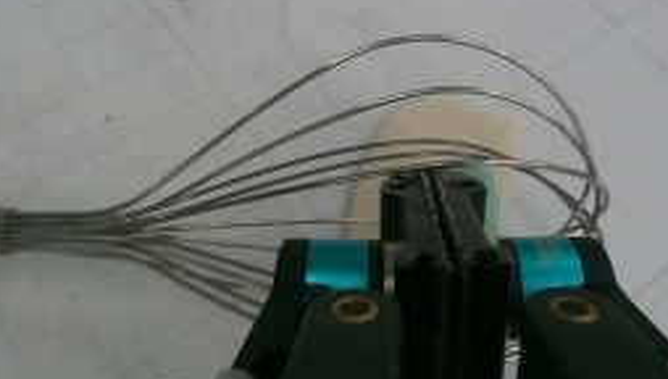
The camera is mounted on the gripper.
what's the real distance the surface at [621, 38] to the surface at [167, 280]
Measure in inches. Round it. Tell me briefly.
The distance is about 6 inches.
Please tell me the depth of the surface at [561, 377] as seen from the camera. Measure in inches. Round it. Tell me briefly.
2 inches, roughly.
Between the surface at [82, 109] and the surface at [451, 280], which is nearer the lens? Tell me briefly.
The surface at [451, 280] is nearer the lens.
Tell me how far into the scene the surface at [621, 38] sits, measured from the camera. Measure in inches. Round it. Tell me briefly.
Looks like 7 inches.
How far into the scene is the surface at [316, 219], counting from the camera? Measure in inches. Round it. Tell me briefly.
The camera is 6 inches from the surface at [316, 219].
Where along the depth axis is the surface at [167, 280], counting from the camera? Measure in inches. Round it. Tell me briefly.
I'd estimate 6 inches.
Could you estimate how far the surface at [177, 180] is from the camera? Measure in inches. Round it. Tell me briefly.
Estimated at 6 inches.
